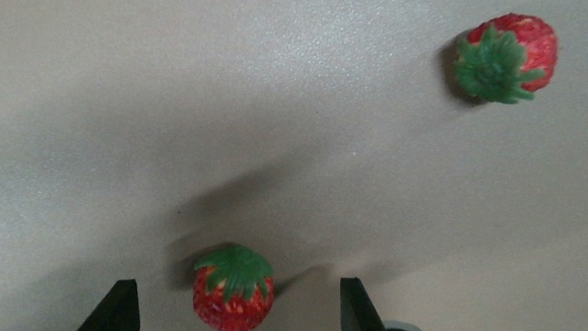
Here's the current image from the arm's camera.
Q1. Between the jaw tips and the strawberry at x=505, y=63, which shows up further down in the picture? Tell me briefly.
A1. In the picture, the jaw tips appear further down.

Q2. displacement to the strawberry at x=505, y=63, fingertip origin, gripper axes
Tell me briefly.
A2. Should be 9.1 centimetres right, 9.1 centimetres up and 2.4 centimetres back.

